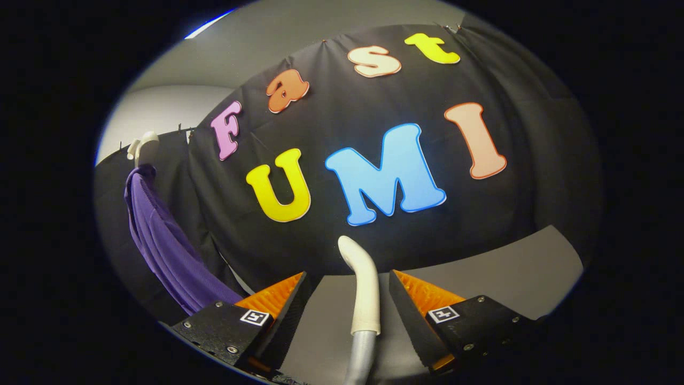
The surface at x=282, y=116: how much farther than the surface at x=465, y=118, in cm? approximately 23.9 cm
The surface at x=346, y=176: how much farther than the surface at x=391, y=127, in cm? approximately 9.6 cm
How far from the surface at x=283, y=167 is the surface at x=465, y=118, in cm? approximately 69.8 cm
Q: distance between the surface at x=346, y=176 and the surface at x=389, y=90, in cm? approximately 38.3 cm
